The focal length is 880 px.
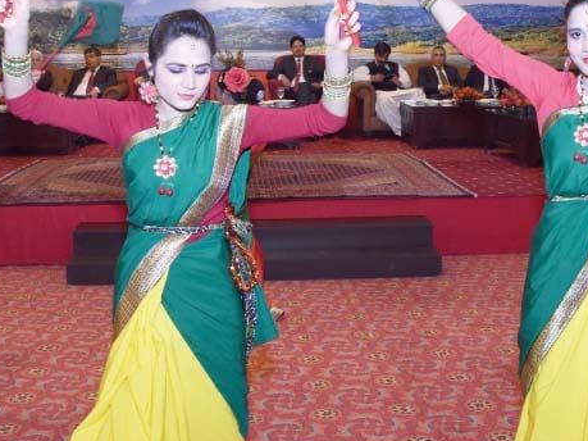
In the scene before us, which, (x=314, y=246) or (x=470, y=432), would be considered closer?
(x=470, y=432)

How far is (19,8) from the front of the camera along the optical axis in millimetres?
1856

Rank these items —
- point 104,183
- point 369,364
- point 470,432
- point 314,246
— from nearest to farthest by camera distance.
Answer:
1. point 470,432
2. point 369,364
3. point 314,246
4. point 104,183

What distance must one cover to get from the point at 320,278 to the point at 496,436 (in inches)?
83.0

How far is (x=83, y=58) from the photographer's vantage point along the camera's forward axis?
996 centimetres

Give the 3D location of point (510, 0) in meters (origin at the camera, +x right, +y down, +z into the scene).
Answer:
(2.58, -2.62, 10.29)

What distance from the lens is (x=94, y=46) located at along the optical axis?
30.9 feet

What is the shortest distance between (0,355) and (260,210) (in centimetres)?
212

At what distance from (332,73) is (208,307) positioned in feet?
1.98

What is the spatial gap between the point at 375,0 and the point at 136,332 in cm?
870

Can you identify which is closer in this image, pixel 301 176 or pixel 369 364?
pixel 369 364

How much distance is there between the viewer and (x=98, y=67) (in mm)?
9339

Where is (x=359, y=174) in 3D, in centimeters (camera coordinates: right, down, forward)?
(50, -35, 674)

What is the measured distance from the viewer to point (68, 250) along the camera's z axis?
18.0 feet

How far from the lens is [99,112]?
205cm

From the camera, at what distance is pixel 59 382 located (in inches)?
141

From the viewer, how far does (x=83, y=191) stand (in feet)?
20.1

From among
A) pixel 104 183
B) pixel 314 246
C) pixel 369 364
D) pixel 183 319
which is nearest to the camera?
pixel 183 319

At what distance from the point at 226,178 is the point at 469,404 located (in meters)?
1.72

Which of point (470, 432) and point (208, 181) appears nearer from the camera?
point (208, 181)

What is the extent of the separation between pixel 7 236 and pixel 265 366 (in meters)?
2.41

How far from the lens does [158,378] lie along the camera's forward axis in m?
1.92

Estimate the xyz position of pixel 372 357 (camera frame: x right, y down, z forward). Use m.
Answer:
(0.34, 0.59, 3.81)
